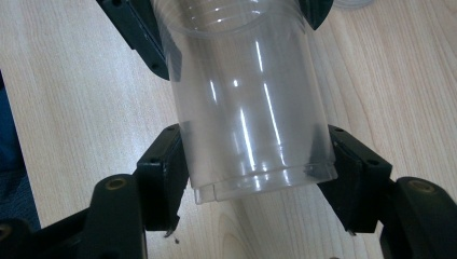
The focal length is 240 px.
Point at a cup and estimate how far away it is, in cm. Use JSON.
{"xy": [252, 124], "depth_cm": 7.4}
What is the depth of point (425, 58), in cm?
18.7
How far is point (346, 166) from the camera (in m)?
0.08
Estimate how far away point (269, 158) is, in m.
0.07
